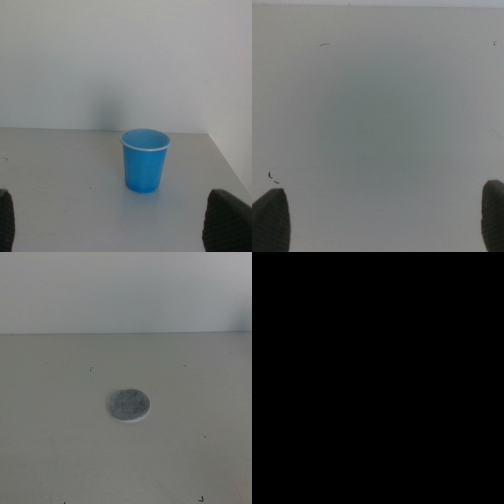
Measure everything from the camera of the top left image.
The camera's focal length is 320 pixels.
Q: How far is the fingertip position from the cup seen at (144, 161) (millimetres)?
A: 316
